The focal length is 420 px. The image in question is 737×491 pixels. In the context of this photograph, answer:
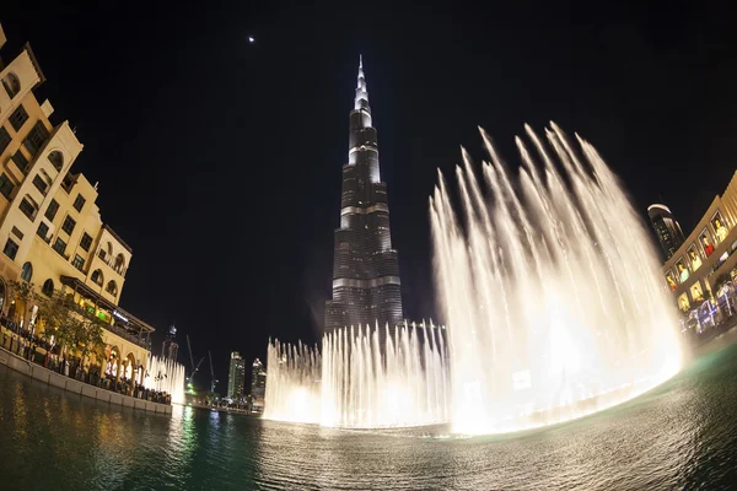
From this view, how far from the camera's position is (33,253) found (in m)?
40.5

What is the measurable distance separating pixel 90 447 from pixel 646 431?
14.9 m

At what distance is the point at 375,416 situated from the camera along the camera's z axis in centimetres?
7081

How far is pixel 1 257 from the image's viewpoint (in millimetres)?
34906

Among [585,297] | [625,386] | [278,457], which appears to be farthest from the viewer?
[585,297]

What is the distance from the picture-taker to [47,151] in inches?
1623

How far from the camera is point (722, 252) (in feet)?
195

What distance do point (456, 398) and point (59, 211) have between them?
4514 cm

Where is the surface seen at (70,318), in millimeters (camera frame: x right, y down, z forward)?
(-26930, 6607, 38375)

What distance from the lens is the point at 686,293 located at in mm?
75188

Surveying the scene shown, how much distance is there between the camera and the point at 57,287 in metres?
44.1

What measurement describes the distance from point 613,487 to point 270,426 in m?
30.6

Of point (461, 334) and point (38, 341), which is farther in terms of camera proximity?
point (461, 334)

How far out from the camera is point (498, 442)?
16.9 m

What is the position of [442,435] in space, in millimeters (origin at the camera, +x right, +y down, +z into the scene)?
(4549, 11617, 25984)

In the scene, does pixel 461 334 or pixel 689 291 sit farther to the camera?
pixel 689 291

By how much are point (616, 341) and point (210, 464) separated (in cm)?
4464

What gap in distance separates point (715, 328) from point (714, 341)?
1.37 m

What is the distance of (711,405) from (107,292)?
63.1 metres

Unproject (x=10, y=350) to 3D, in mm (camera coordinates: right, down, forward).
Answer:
(-21023, 6166, 24922)

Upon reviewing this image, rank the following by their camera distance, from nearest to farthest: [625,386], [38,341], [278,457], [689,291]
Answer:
[278,457] < [625,386] < [38,341] < [689,291]

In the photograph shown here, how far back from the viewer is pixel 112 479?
8.70 meters

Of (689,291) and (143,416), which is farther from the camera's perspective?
(689,291)
